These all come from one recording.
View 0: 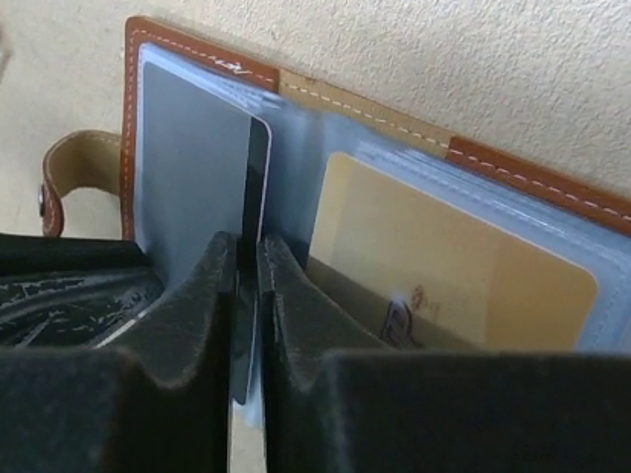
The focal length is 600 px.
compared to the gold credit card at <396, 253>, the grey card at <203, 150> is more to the left in this shot.
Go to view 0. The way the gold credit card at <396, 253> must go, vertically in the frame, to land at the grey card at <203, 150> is up.
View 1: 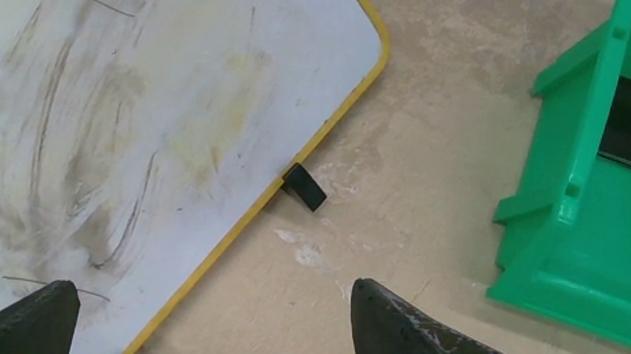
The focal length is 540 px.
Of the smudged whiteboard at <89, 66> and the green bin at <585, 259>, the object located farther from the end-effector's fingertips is the green bin.
